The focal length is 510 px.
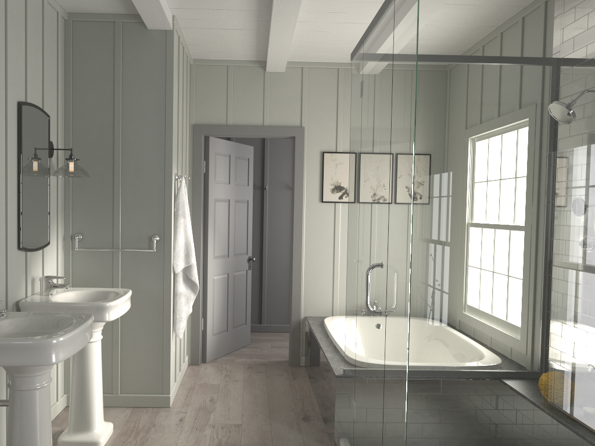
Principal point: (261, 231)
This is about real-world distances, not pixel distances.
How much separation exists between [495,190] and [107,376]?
2945mm

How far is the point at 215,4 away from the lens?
3385 millimetres

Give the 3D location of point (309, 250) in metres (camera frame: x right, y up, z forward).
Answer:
(0.44, -0.18, 4.71)

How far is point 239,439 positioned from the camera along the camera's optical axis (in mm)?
3205

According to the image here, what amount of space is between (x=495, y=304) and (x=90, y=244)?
108 inches

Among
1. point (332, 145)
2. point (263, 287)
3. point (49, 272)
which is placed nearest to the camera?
point (49, 272)

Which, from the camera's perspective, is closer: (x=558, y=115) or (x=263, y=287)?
(x=558, y=115)

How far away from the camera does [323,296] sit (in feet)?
15.5

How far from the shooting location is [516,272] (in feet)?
6.04

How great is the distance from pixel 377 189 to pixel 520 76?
0.74m

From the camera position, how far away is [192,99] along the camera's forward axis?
4627 millimetres

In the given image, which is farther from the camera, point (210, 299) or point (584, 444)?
point (210, 299)

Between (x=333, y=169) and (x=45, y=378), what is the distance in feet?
10.2

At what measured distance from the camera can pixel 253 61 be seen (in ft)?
15.2

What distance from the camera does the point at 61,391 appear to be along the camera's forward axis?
11.9 ft

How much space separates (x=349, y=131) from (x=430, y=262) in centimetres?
303

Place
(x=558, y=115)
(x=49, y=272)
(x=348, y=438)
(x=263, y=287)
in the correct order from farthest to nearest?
(x=263, y=287)
(x=49, y=272)
(x=348, y=438)
(x=558, y=115)

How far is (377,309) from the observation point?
2.29 metres

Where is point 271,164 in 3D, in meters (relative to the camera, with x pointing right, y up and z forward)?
(0.11, 0.78, 5.98)

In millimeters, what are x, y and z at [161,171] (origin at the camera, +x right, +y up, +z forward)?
(-711, 426, 3641)

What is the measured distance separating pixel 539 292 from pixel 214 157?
3387 mm

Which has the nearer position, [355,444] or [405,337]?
[405,337]

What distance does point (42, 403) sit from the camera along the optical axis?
2305 millimetres
